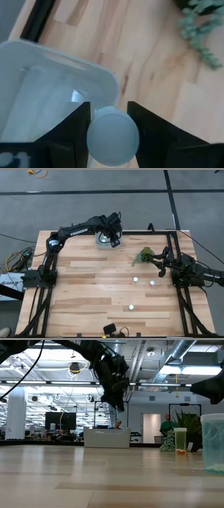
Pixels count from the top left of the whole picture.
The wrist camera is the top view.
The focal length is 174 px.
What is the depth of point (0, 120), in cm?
22.6
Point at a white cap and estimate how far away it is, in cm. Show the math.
Pixel: (113, 137)
Endpoints: (103, 164), (122, 112)
Apparent size = sqrt((122 - 103)^2 + (164 - 112)^2) = 55 px
Physical size ≈ 2.5 cm
Distance from the camera = focal length * physical size / apparent size = 174 * 2.5 / 55 = 7.9 cm
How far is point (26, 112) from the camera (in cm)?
24.6
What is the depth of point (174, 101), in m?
0.254
